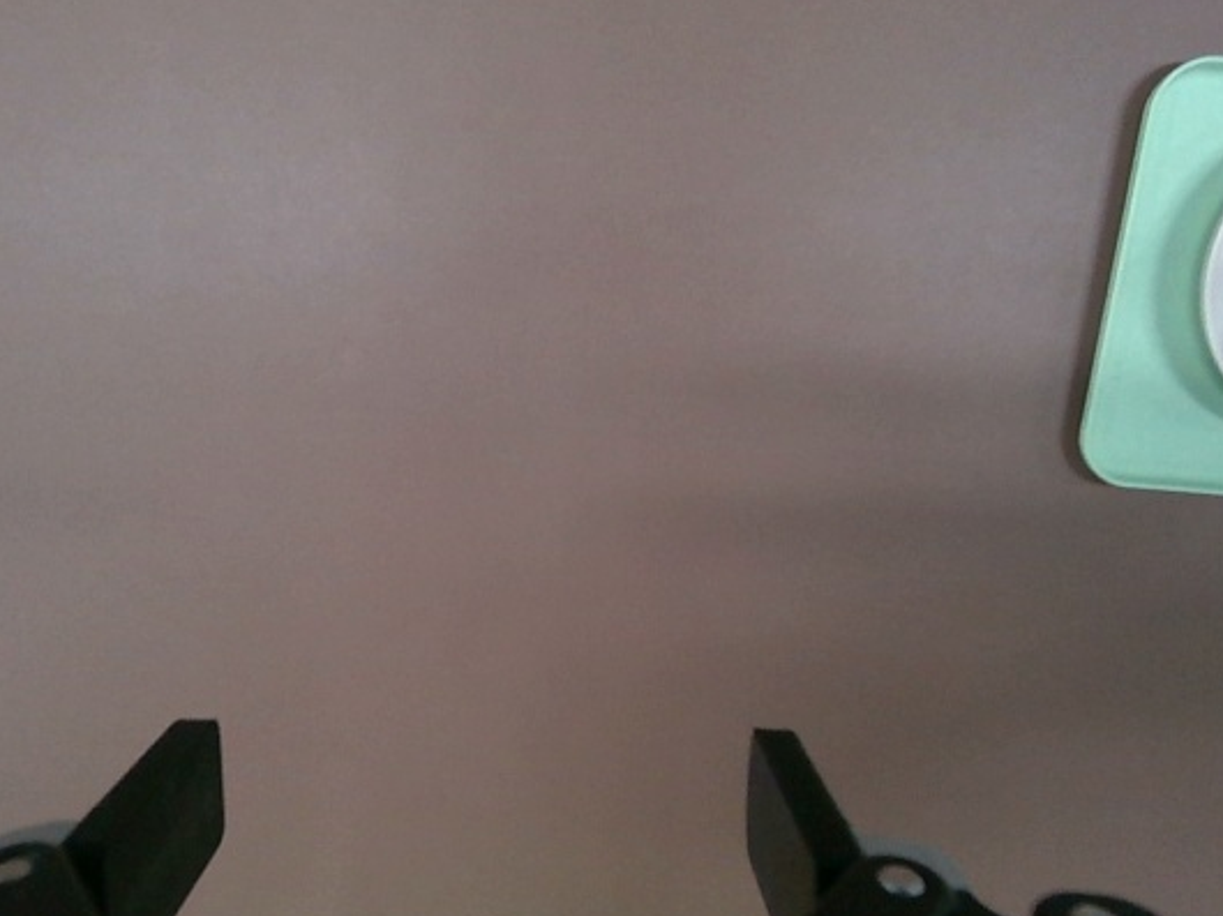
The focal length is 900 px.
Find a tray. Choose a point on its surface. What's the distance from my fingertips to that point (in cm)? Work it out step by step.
Where the fingertips would meet: pixel (486, 779), depth ≈ 16.4 cm
Tray: pixel (1168, 425), depth ≈ 57.7 cm
Forward = object depth - fingertip depth = 57.7 - 16.4 = 41.3 cm
Right of the fingertips ≈ 41.8 cm
Down from the fingertips ≈ -7.2 cm
Distance = sqrt(forward^2 + right^2 + down^2) = sqrt(41.3^2 + 41.8^2 + (-7.2)^2) = 59.2 cm
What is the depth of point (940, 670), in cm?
60.7
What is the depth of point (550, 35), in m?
0.541
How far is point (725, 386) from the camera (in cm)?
57.6
